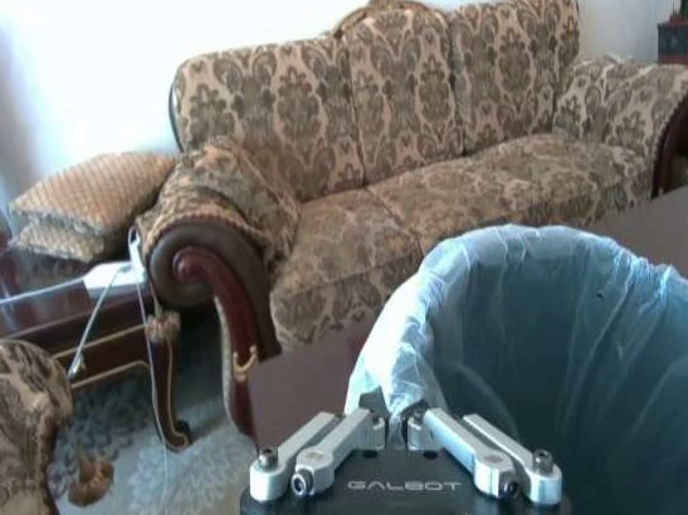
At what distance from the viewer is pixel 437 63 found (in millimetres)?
1975

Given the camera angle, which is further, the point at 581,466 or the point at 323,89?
the point at 323,89

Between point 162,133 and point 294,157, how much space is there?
2.205 ft

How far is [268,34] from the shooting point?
202.4 centimetres

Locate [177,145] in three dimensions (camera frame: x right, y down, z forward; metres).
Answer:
(-0.755, -0.385, 1.927)

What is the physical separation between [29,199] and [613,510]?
1.885 metres

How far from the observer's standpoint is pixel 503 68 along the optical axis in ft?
6.634

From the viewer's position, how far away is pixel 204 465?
1468 mm

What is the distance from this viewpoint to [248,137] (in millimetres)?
1779

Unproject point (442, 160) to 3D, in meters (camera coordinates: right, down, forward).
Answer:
(0.490, -0.363, 2.007)

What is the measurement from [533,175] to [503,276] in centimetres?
160.6

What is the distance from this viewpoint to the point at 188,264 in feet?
4.140

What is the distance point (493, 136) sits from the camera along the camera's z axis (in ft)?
6.721

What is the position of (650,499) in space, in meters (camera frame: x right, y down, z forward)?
(0.207, 0.123, 0.259)

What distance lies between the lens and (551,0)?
206.4 cm

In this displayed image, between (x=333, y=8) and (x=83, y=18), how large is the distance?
1100 millimetres

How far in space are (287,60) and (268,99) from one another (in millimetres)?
154

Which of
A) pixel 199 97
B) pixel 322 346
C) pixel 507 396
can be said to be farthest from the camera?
pixel 199 97

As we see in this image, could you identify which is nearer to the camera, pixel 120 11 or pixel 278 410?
pixel 278 410

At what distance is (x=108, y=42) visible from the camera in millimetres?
1859

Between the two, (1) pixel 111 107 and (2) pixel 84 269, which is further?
(1) pixel 111 107

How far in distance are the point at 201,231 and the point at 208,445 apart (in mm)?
637

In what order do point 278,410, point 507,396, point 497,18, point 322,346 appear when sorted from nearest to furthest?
point 507,396 < point 278,410 < point 322,346 < point 497,18
